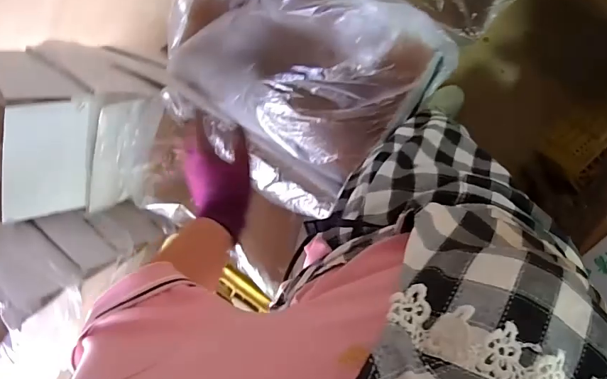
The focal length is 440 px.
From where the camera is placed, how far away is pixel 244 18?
2.111 ft

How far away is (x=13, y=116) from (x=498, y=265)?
748 millimetres

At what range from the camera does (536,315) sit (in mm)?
184

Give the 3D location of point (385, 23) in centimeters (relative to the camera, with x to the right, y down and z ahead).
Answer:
(10.5, -21.6, 53.4)

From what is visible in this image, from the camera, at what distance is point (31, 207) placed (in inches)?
29.10

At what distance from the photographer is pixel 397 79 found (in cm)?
54.2

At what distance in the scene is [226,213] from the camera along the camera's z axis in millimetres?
481

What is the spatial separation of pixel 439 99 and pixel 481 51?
0.20 m

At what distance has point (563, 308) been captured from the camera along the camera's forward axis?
19.0cm

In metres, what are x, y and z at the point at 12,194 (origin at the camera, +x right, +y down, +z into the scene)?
(-0.536, -0.010, 0.688)

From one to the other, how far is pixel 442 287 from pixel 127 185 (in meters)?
0.74

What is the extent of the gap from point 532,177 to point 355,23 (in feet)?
2.18

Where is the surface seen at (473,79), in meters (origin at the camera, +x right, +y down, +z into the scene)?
(0.480, -0.324, 1.163)

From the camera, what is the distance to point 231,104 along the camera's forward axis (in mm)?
666

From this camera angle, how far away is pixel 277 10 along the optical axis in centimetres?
61.7

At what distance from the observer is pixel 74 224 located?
2.819 feet
